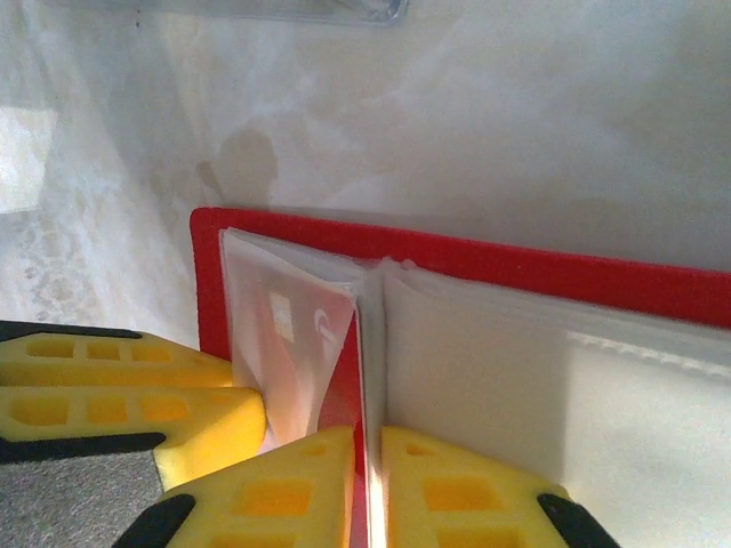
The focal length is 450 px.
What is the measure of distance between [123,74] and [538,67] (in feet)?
0.478

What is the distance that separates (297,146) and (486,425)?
0.069 metres

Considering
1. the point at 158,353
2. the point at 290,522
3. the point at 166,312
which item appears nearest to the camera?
the point at 290,522

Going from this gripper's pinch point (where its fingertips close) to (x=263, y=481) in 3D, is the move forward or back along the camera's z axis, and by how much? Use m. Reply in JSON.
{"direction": "back", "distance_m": 0.023}

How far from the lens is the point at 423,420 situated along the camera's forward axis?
0.280 feet

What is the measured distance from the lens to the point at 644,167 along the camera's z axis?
0.183 ft

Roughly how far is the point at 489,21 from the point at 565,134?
2.0 cm

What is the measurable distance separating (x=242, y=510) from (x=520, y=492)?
4.0 cm

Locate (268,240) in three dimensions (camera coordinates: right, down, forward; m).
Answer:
(-0.024, -0.009, 0.109)

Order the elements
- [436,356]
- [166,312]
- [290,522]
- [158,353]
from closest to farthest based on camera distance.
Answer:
[290,522], [436,356], [158,353], [166,312]

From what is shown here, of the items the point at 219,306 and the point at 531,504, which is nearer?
the point at 531,504

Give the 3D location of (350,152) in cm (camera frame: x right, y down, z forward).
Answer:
(-0.3, -2.5, 8.9)

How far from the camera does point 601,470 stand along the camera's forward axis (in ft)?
0.214

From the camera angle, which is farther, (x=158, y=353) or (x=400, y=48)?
(x=158, y=353)

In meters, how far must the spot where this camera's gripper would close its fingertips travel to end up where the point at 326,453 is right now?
0.019

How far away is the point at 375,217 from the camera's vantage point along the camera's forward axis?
8.9cm

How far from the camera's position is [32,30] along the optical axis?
20.6cm

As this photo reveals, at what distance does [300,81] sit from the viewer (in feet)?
0.309

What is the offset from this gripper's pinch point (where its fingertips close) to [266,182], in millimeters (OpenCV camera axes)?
(-25, -59, 18)

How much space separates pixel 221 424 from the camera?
4.20 inches

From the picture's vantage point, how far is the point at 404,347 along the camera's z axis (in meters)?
0.085

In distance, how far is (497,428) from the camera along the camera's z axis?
75mm

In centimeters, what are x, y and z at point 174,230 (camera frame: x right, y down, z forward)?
(-6.6, -1.7, 15.4)

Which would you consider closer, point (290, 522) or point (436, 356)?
point (290, 522)

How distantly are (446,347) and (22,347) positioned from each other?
0.344ft

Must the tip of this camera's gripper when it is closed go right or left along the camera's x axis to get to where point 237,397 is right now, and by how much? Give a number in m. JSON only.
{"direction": "left", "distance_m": 0.034}

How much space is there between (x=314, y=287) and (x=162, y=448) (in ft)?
0.147
